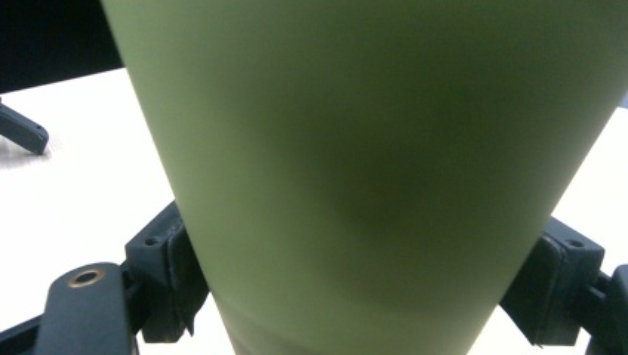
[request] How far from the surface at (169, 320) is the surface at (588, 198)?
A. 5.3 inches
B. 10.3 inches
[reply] B
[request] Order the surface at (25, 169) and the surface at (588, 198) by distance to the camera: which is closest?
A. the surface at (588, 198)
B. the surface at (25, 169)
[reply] A
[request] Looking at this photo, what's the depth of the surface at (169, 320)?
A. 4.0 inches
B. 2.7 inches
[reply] B
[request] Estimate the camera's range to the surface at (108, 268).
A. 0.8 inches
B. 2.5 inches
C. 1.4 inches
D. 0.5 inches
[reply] B
